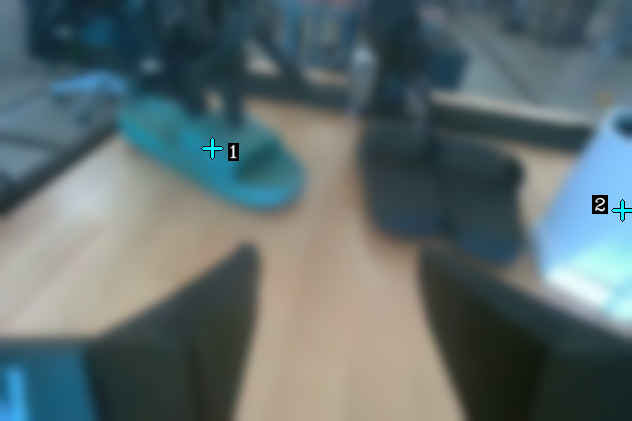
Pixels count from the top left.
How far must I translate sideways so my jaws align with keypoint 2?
0.231 meters right
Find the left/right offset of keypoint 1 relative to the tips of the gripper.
0.105 meters left
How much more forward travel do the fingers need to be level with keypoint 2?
about 0.175 meters
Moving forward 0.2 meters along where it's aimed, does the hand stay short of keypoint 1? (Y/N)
Y
